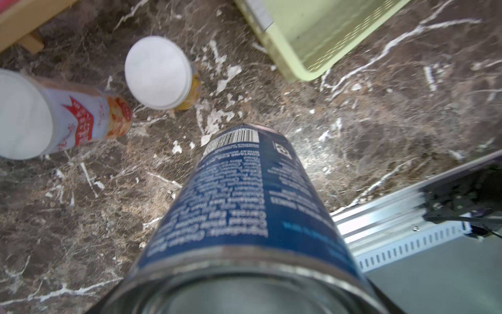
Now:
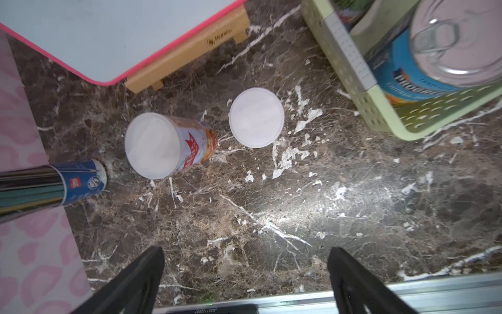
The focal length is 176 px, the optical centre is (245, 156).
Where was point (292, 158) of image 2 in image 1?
[218, 122]
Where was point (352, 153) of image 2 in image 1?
[273, 109]
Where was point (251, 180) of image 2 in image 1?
[179, 151]
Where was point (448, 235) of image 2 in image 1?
[355, 172]
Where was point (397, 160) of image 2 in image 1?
[312, 111]
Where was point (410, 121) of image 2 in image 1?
[313, 68]
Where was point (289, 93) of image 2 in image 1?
[205, 49]
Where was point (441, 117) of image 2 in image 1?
[333, 55]
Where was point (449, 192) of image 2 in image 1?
[353, 135]
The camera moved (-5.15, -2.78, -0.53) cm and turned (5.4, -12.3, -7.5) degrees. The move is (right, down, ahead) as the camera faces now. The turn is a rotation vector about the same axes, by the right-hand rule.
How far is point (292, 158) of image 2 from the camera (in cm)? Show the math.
In image 1: (218, 122)
Lens distortion: small
Without the rotation = (218, 122) rotated by (-5.4, 12.3, 7.5) degrees = (260, 138)
Parallax in x = 260 - 292 = -32 px
Pixels from centre = 260 - 245 = 15 px
Depth = (focal length × move right - pixels from centre × move ahead) / parallax = (176 × (-5.15) - 15 × (-0.53)) / (-32) = (-906.4 - (-7.95)) / (-32) = -898.45 / (-32) = 28.1 cm
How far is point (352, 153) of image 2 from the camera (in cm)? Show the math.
In image 1: (273, 109)
Lens distortion: small
Without the rotation = (273, 109) rotated by (-5.4, 12.3, 7.5) degrees = (318, 131)
Parallax in x = 318 - 352 = -34 px
Pixels from centre = 318 - 245 = 73 px
Depth = (focal length × move right - pixels from centre × move ahead) / parallax = (176 × (-5.15) - 73 × (-0.53)) / (-34) = (-906.4 - (-38.69)) / (-34) = -867.71 / (-34) = 25.5 cm
